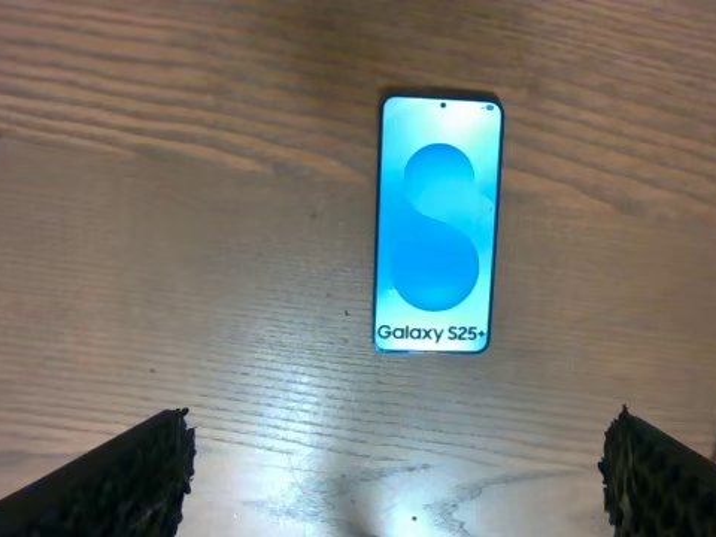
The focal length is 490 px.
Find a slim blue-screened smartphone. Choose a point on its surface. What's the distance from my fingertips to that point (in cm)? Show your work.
Where the fingertips would meet: pixel (396, 440), depth: about 9.5 cm
Slim blue-screened smartphone: pixel (443, 129), depth: about 29.2 cm
Forward = object depth - fingertip depth = 29.2 - 9.5 = 19.7 cm
Right of the fingertips: about 2.6 cm
Down from the fingertips: about -11.8 cm
Total distance = sqrt(forward^2 + right^2 + down^2) = sqrt(19.7^2 + 2.6^2 + (-11.8)^2) = 23.1 cm
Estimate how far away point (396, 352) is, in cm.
30.9
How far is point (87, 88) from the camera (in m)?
0.28
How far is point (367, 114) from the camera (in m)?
0.29
